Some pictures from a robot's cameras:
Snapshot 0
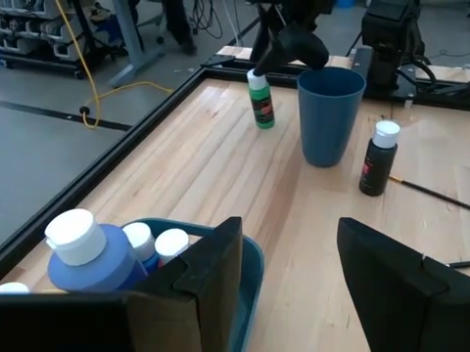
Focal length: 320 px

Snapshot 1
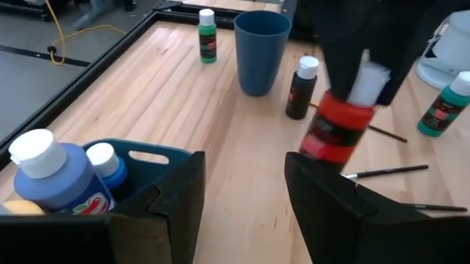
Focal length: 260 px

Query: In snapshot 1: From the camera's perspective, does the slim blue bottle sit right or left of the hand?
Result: Right
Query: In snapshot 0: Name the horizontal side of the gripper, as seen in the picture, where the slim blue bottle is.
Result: Left
